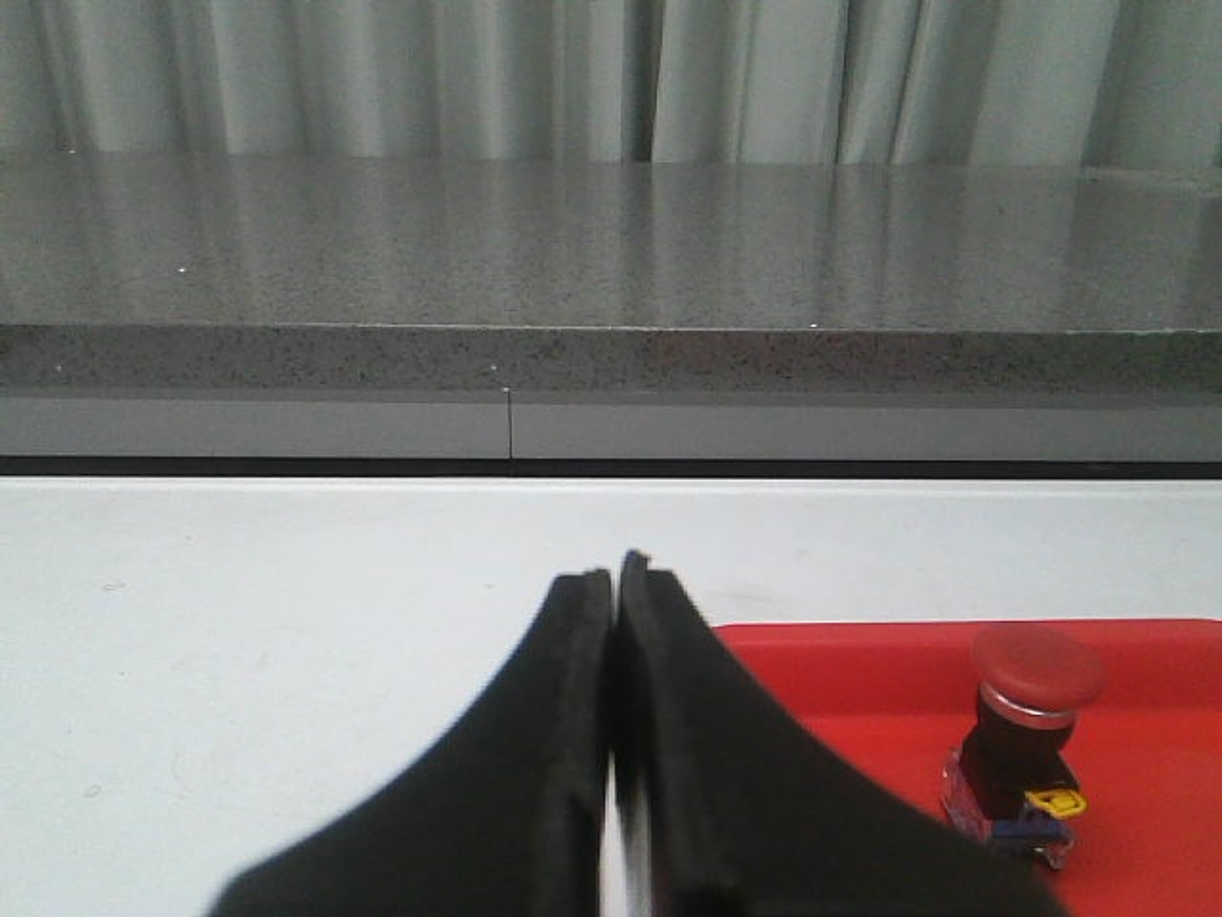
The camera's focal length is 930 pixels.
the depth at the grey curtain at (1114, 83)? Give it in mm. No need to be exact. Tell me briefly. Looks like 1048 millimeters.
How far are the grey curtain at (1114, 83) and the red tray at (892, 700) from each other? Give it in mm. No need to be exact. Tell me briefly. Approximately 938 millimeters.
